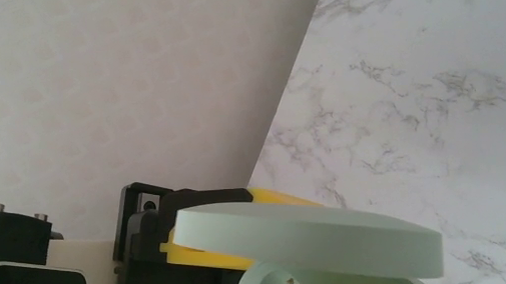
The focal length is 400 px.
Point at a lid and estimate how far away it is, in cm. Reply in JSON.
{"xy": [323, 238], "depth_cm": 6.4}
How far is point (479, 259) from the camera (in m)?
0.342
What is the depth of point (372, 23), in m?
0.530
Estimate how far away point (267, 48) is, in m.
0.718
